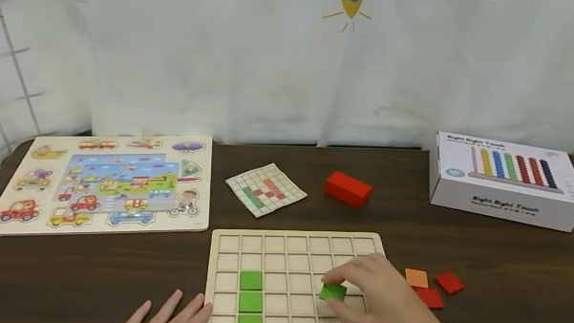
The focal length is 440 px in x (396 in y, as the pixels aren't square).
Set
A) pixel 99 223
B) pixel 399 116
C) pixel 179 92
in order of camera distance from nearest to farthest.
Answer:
pixel 99 223 < pixel 179 92 < pixel 399 116

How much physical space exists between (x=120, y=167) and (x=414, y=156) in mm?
493

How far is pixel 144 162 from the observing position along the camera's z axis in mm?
701

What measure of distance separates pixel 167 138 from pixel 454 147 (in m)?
0.468

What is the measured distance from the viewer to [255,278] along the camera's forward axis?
55.8cm

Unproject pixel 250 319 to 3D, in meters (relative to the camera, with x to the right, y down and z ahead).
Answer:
(-0.042, 0.193, 0.514)

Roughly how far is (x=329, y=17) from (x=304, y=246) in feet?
1.169

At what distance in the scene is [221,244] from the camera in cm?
59.0

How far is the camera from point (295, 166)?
74.0 centimetres

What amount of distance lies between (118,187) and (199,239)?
0.162m

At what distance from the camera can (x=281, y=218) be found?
64.1 centimetres

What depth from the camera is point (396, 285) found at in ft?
1.525

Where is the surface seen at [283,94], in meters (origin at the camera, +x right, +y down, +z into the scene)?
(-0.007, -0.122, 0.718)

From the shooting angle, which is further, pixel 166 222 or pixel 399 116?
pixel 399 116

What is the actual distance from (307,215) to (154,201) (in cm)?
22.0

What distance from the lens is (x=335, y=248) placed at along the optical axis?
0.599 meters

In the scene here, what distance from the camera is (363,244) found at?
0.611 meters

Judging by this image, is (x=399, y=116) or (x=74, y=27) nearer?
(x=74, y=27)

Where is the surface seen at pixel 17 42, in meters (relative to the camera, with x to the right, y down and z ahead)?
(-0.405, -0.197, 0.621)

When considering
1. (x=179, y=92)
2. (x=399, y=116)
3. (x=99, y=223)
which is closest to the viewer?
(x=99, y=223)

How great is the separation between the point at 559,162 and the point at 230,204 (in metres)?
0.488

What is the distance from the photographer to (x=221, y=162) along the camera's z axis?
0.725 metres
